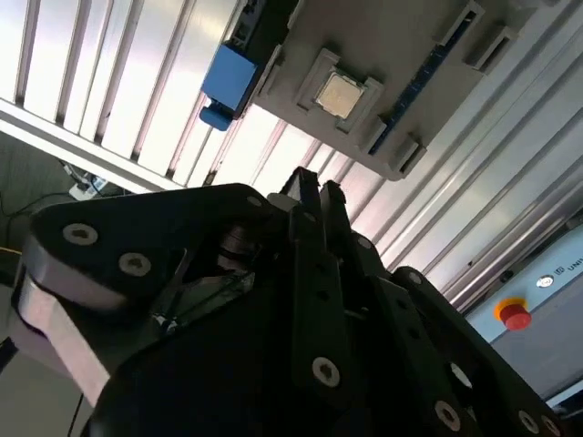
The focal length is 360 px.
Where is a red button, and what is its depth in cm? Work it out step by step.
Location: (516, 319)
Edges: (506, 326), (524, 308)
Span in pixels = sqrt((524 - 506)^2 + (326 - 308)^2) = 25 px
Real span: about 2.8 cm
Depth = focal length * real span / span in pixels = 360 * 2.8 / 25 = 40.3 cm
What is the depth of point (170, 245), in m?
0.082
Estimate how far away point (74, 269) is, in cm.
6.5
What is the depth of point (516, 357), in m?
0.463
